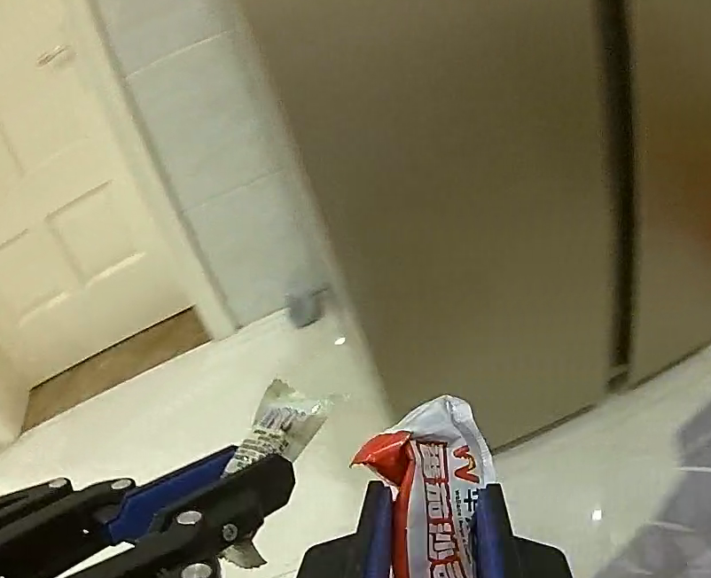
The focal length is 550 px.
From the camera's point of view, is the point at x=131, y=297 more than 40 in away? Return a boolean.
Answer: true
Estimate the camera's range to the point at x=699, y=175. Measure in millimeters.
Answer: 760 mm
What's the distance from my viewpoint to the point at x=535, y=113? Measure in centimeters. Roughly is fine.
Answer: 64 cm
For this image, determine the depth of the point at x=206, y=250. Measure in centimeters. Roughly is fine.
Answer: 145 cm
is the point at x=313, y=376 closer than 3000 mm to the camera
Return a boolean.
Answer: true
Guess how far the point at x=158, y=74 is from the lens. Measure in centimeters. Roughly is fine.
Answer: 118 cm
